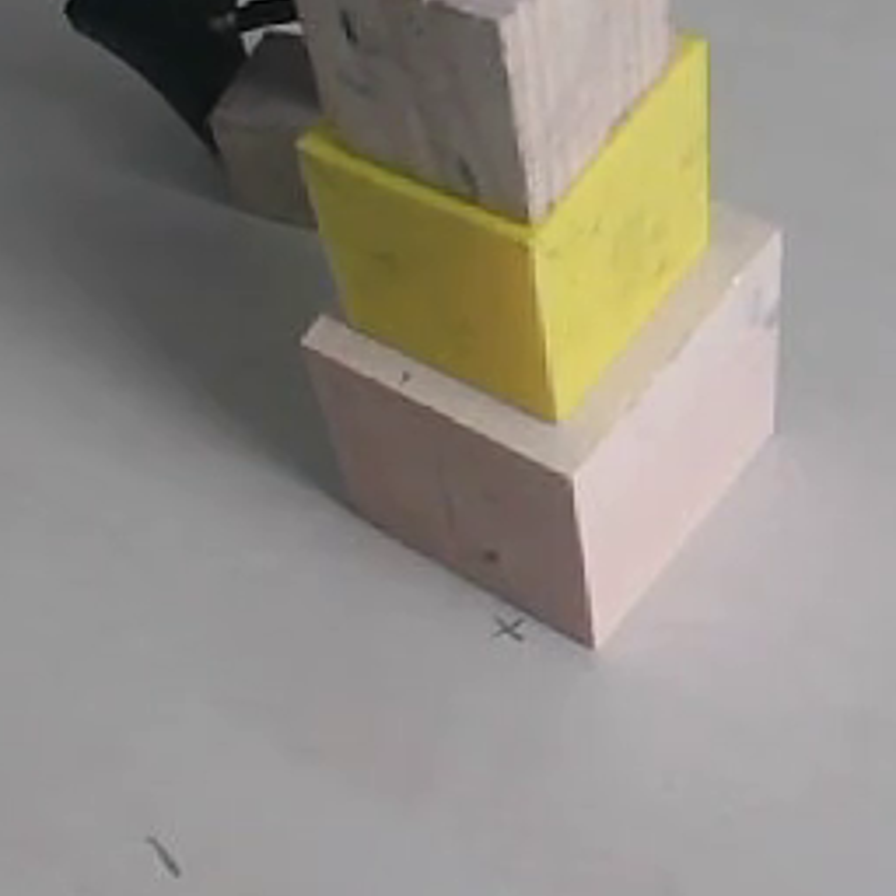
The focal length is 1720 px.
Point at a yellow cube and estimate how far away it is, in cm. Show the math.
Pixel: (523, 309)
Endpoints: (341, 296), (708, 209)
Size in the image = sqrt((708 - 341)^2 + (296 - 209)^2) = 377 px
Actual size ≈ 8.2 cm
Depth = focal length * actual size / size in the image = 1720 * 8.2 / 377 = 37.4 cm
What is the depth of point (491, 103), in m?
0.31
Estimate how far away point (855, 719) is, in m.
0.42
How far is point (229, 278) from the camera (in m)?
0.54
